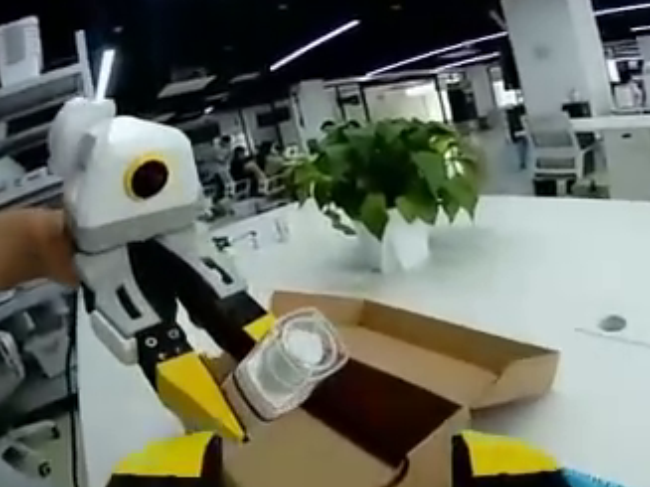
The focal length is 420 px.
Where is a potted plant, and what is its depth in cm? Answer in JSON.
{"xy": [384, 177], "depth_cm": 71.7}
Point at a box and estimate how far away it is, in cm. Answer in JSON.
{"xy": [340, 480], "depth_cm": 33.5}
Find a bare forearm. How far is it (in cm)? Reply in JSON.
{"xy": [30, 247], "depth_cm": 24.1}
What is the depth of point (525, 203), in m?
1.056
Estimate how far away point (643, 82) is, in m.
3.855
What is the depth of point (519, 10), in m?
4.583
